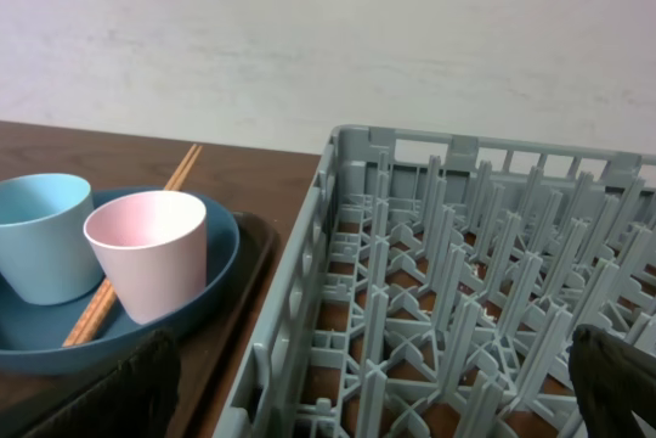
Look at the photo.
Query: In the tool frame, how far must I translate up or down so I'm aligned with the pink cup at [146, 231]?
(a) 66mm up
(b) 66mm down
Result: (b)
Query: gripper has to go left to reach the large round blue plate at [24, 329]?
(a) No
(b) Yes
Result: (b)
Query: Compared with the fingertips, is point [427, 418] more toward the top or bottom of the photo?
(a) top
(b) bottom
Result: (b)
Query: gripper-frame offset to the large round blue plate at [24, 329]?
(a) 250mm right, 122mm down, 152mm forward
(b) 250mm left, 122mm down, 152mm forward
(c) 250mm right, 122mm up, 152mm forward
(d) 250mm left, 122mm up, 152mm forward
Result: (b)
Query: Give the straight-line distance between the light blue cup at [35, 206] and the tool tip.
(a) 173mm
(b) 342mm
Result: (b)
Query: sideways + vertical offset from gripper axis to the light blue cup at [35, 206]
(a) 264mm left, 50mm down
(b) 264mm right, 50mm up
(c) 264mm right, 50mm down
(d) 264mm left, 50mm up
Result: (a)
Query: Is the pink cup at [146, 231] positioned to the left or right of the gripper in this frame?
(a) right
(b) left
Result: (b)
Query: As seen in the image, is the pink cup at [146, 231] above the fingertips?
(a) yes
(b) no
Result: (a)
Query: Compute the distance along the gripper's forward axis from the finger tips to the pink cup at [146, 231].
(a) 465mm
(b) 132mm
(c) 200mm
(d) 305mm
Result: (c)
